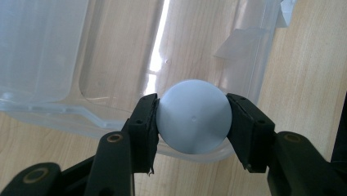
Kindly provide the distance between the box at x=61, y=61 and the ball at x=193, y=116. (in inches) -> ~8.5 in
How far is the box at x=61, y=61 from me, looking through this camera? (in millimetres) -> Looks like 224 mm.
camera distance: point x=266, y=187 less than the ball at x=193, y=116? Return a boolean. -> false
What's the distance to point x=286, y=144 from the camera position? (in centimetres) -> Somewhere near 6.3 cm.
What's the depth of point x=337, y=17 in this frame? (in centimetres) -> The camera is 21.4 cm from point x=337, y=17.
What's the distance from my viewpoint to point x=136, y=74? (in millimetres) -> Estimated at 222 mm.
